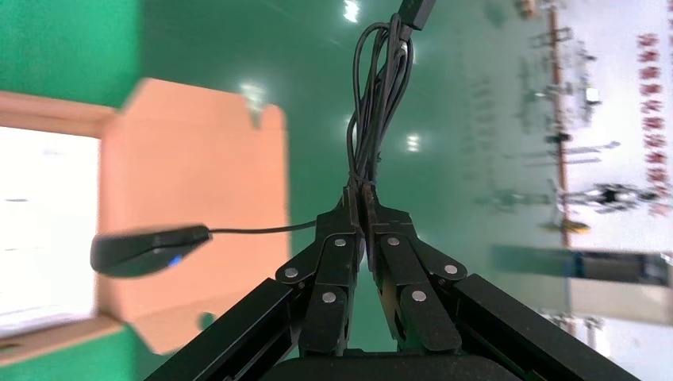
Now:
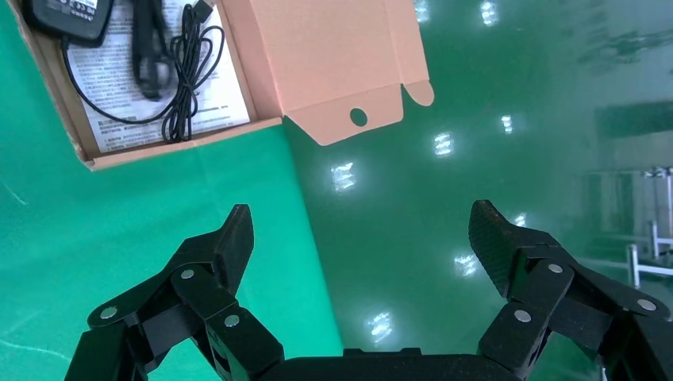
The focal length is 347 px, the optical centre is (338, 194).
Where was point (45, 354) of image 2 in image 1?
out of view
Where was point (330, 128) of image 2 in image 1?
[173, 334]
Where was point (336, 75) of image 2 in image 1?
[195, 280]
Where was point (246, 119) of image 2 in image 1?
[87, 315]
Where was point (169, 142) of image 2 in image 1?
out of view
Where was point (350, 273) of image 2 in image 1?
out of view
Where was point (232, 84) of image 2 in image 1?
[84, 280]
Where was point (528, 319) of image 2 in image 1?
on the gripper
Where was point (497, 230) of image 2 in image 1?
on the gripper
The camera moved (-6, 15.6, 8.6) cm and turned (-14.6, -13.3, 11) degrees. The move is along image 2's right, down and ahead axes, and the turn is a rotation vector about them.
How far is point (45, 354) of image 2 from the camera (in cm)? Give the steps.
Match in image 1: out of view, so can't triangulate
Estimated depth ≈ 29.8 cm
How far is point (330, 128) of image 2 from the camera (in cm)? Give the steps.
Match in image 1: (173, 334)
Lens distortion: small
Corrected for the turn = (173, 334) rotated by (14.6, 13.3, -11) degrees = (288, 251)
Shift in y = 251 - 128 = 123 px
Pixels from centre = 251 - 194 = 57 px
Depth = (focal length × move down - pixels from centre × move ahead) / shift = (347 × 15.6 - 57 × 8.6) / 123 = (5413.2 - 490.2) / 123 = 4923 / 123 = 40.0 cm
